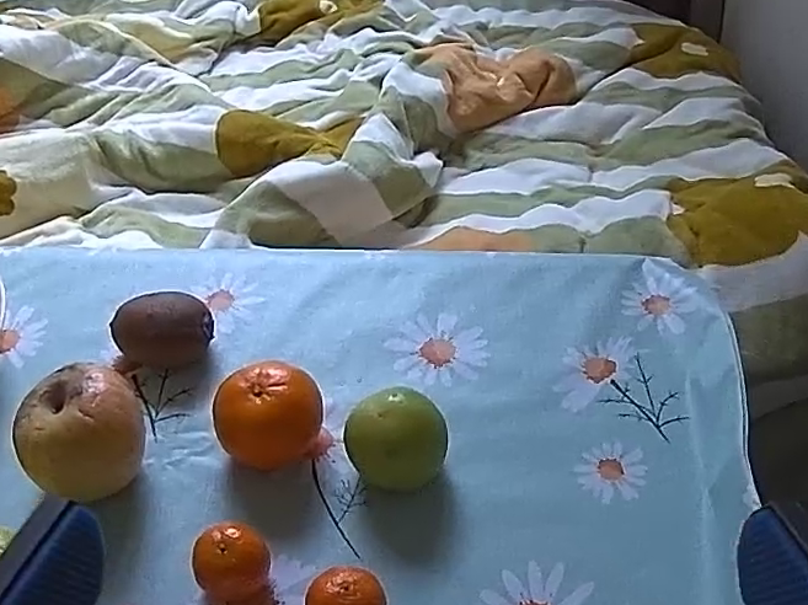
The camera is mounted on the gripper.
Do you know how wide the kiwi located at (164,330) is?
approx. 4.6cm
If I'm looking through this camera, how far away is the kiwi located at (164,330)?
approx. 42.6cm
